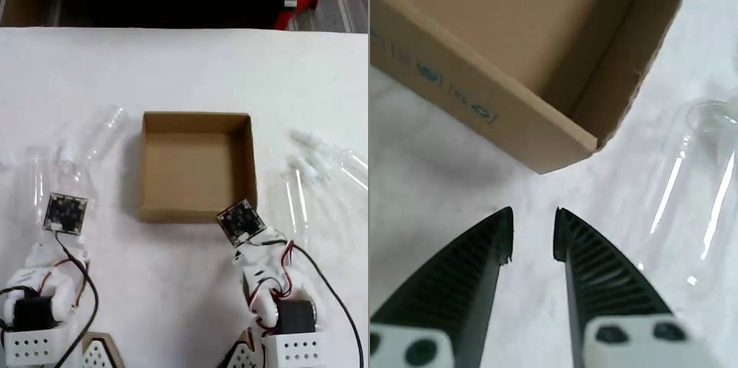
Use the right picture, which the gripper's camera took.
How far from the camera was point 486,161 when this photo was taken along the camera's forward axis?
0.191 m

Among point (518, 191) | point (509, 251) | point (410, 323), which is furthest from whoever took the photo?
point (518, 191)

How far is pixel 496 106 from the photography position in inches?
5.39

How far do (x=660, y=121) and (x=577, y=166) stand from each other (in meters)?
0.077

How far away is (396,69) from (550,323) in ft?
0.504

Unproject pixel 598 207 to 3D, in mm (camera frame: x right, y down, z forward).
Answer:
(28, 15, 218)

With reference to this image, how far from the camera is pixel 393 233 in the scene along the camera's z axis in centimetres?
16.6

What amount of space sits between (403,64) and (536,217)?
0.340 ft

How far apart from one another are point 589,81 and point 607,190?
7.0 centimetres

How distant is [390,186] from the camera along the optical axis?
169 mm

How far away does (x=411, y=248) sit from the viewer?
168 millimetres

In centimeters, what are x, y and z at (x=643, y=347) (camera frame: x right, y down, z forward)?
(2.0, 3.6, 7.6)

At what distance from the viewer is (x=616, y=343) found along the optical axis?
3.06 inches

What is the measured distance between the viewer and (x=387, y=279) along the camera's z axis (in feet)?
0.532

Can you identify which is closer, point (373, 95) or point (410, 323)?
point (410, 323)

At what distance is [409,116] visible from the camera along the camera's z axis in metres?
0.179

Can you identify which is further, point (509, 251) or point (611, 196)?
point (611, 196)

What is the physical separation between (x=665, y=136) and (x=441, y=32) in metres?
0.180

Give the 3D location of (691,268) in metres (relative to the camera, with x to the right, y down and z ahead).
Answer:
(0.094, 0.058, 0.242)

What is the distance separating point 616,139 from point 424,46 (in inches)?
5.64

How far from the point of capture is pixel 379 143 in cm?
17.2

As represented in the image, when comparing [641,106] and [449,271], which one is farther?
[641,106]

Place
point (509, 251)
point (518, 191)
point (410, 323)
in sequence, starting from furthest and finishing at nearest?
point (518, 191) > point (509, 251) > point (410, 323)
